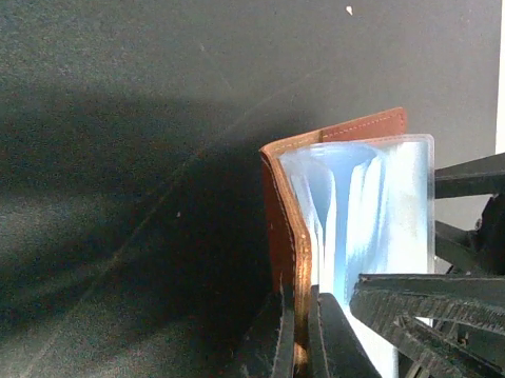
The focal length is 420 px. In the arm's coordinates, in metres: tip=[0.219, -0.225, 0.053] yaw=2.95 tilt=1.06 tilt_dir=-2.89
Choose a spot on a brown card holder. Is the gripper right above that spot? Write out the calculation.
Brown card holder: at (287, 227)
Where the gripper would land: (165, 276)
Error right in the image ≈ 0.003 m
Error up in the image ≈ 0.019 m
Image right, in the arm's axes = (cos(yaw), sin(yaw)) = (cos(2.95), sin(2.95)) = (-0.982, 0.190)
Image up, in the arm's axes = (-sin(yaw), cos(yaw)) = (-0.190, -0.982)
Move = error right × image right + error up × image up = 0.003 × (-0.982, 0.190) + 0.019 × (-0.190, -0.982) = (-0.007, -0.018) m
New position = tip + move = (0.219, -0.225) + (-0.007, -0.018) = (0.212, -0.243) m
Distance to move = √((-0.007)² + (-0.018)²) = 0.019 m
Lined up (within 0.02 m)? 0.019 < 0.02, so yes
